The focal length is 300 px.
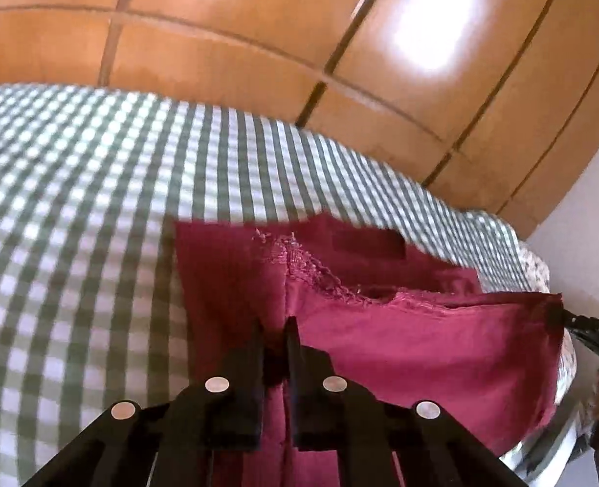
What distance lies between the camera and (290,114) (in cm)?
56.7

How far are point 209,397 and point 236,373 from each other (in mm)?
16

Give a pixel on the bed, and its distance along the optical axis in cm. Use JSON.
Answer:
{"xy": [31, 219], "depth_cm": 19.2}

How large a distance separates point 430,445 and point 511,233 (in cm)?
100.3

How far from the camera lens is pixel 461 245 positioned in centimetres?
64.6

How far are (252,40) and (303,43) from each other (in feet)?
0.303

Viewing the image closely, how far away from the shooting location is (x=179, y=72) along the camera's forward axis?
449mm

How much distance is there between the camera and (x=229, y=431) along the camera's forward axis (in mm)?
63

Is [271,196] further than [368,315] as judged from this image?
Yes

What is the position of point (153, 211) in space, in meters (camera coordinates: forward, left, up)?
(0.278, 0.146, 0.033)

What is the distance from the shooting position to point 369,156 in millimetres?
679

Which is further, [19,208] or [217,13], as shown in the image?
[217,13]

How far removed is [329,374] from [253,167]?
369 mm

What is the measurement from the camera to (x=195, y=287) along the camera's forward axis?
225mm

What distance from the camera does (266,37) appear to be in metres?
0.442

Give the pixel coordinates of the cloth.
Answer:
[397, 346]

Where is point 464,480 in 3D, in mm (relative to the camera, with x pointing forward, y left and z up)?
(46, -41, -55)

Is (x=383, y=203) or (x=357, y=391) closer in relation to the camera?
(x=357, y=391)

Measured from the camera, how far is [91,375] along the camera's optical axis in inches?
5.85
